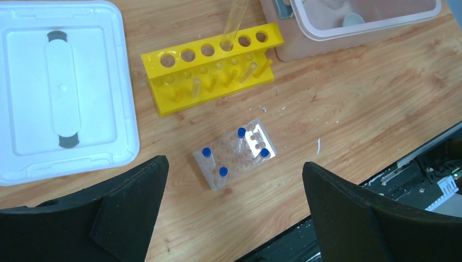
- Camera view: the white lid at column 70, row 131 left or right of the gripper?
A. left B. right
- A
- how far till the fingertips are even with the white lid at column 70, row 131
A. 11.0cm B. 16.2cm C. 7.5cm D. 5.1cm
- B
